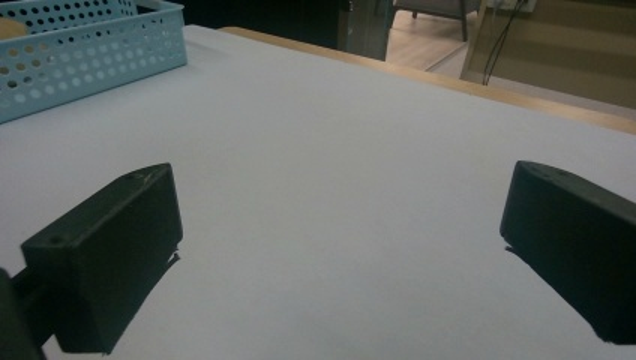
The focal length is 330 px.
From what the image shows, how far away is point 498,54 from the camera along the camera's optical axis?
1.405 metres

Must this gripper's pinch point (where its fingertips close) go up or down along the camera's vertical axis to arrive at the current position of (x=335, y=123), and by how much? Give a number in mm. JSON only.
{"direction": "up", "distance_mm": 71}

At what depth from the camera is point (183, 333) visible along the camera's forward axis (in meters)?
0.183

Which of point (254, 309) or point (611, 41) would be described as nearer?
point (254, 309)

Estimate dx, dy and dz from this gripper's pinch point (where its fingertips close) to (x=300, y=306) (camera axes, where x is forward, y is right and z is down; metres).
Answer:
(0.085, -0.019, 0.070)

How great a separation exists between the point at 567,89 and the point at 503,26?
1.209 feet

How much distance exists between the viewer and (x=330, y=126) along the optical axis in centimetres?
37.4

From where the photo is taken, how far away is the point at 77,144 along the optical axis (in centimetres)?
33.5

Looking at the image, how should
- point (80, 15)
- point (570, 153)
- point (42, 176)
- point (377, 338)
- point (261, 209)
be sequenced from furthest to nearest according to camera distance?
point (80, 15) > point (570, 153) > point (42, 176) > point (261, 209) > point (377, 338)

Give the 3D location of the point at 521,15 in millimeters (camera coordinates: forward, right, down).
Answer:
(1295, 816, -657)

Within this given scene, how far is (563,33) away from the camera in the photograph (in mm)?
1249

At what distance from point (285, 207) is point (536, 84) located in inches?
60.21

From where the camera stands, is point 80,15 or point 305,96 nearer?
point 305,96

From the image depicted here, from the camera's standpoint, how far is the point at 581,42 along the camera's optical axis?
4.044ft

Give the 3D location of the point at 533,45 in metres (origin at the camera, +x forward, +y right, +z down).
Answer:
(1.319, 0.880, -0.547)

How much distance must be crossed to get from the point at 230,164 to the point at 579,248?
28.2 cm

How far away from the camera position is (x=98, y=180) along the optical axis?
291 millimetres

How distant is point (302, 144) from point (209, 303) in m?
0.190

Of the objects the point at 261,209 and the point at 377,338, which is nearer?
the point at 377,338

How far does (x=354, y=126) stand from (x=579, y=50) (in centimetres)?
137.1

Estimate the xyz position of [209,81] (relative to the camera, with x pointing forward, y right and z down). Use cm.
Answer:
(47.4, -15.8, -14.3)

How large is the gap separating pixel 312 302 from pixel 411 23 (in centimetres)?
399.9

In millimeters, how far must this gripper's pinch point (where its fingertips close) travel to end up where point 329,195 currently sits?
166

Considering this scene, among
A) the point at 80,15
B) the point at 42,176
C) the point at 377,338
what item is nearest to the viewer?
the point at 377,338

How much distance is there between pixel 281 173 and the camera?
30.3cm

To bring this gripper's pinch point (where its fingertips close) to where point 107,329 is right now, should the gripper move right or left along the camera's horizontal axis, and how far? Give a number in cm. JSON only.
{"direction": "left", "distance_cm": 4.8}

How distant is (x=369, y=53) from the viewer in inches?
78.89
